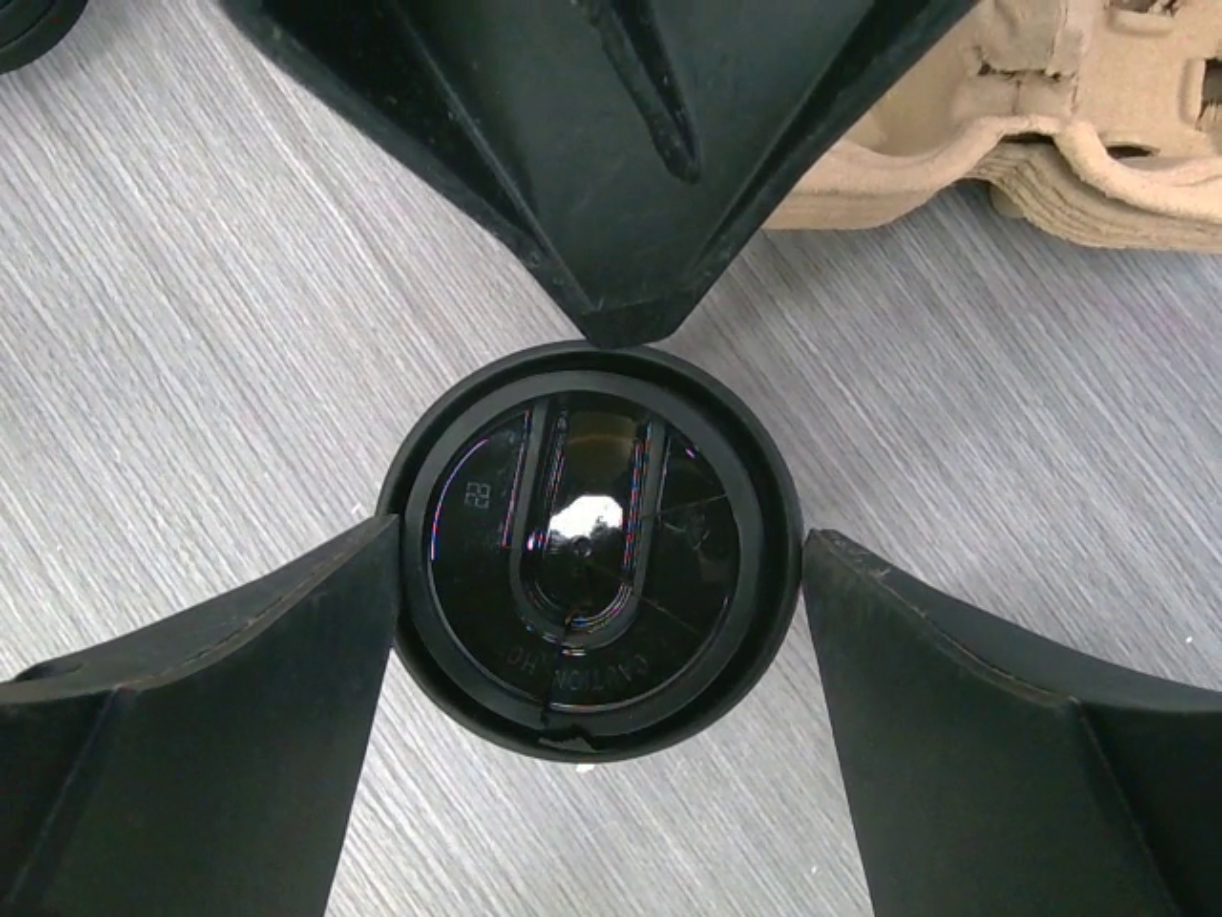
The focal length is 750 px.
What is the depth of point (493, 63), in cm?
7.2
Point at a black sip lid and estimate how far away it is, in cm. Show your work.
Pixel: (596, 501)
Endpoints: (567, 344), (623, 755)
Size in pixels = √((623 − 567)² + (755 − 344)²) = 415 px
Physical size ≈ 8.1 cm
Distance = focal length × physical size / size in pixels = 750 × 8.1 / 415 = 14.6 cm
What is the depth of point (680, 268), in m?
0.10
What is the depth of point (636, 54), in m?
0.07
